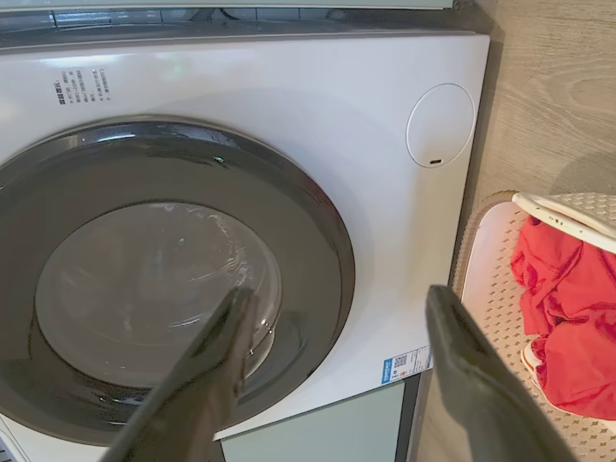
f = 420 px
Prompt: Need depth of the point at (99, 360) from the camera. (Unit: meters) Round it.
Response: About 0.58 m

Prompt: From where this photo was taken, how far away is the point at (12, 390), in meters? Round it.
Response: About 0.51 m

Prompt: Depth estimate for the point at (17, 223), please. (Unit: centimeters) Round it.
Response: About 43 cm

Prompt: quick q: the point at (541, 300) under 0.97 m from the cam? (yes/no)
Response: Yes

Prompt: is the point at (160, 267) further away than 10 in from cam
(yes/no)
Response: Yes

